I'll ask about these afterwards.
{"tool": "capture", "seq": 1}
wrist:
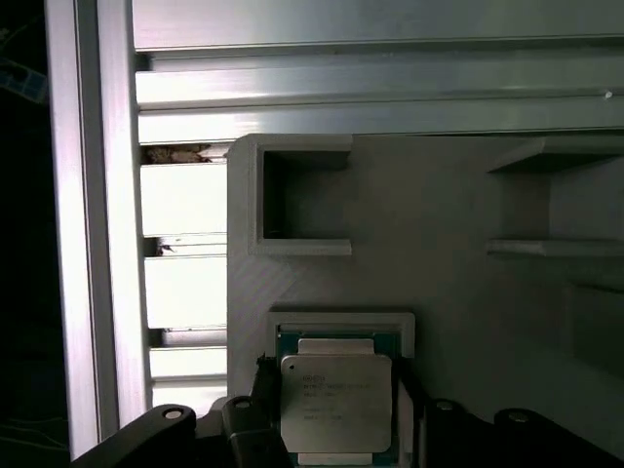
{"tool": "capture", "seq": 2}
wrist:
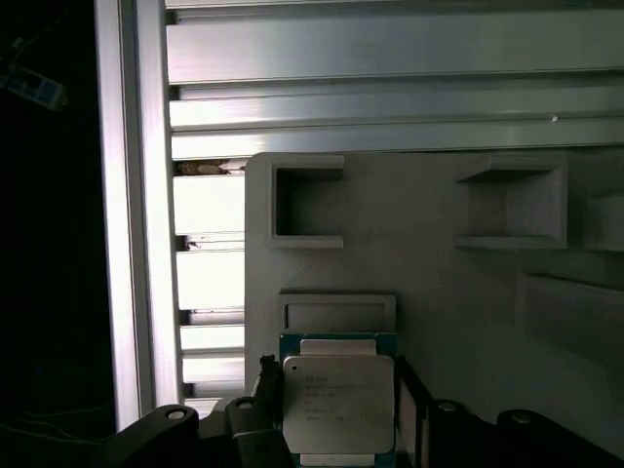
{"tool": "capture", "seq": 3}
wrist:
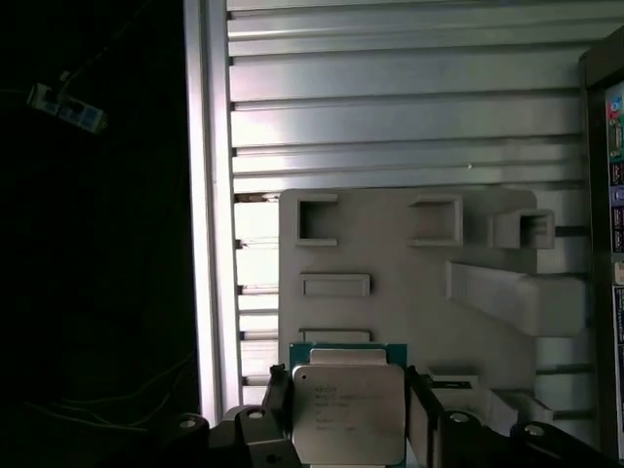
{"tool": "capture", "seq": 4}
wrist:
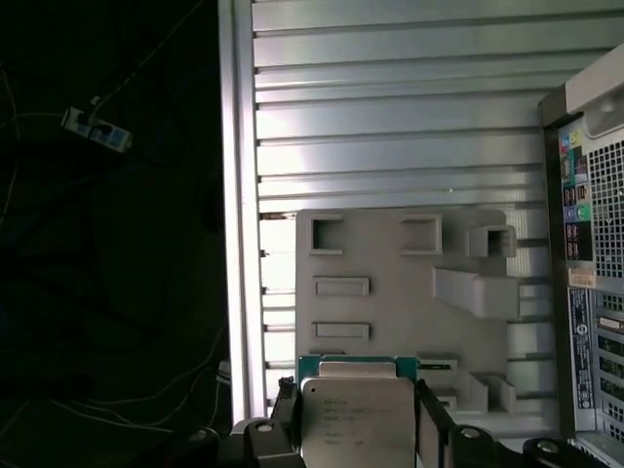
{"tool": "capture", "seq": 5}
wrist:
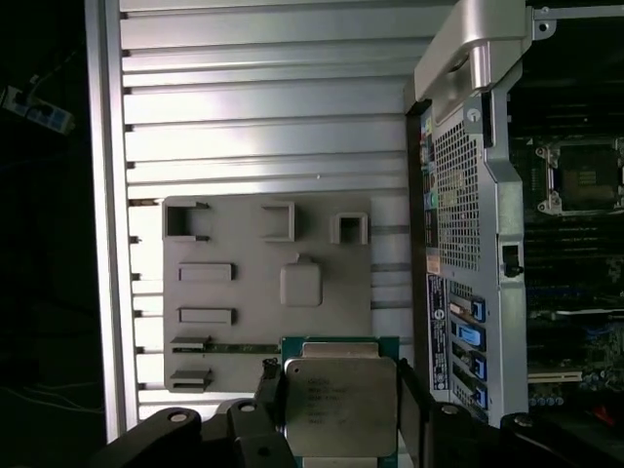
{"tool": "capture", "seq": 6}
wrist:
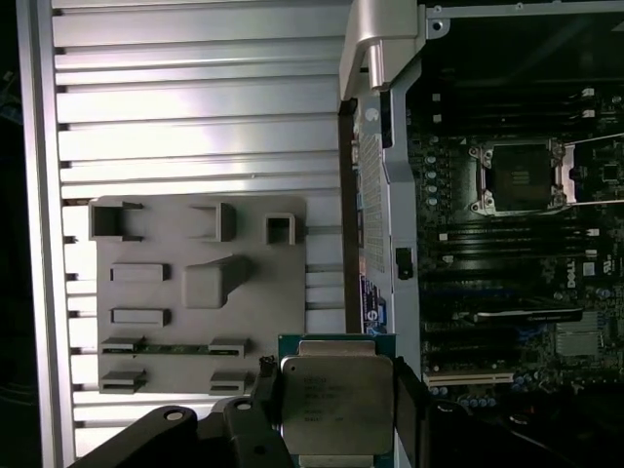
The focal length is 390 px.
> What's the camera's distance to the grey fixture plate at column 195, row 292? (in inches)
10.3
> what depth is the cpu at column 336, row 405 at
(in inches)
5.5
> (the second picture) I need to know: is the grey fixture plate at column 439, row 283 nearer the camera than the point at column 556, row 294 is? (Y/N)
N
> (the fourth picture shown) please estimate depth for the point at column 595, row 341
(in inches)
14.7
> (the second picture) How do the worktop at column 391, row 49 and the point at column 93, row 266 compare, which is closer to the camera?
worktop at column 391, row 49
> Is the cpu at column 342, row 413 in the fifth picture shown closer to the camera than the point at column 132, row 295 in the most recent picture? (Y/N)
Y
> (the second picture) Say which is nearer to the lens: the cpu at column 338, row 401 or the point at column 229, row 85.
cpu at column 338, row 401
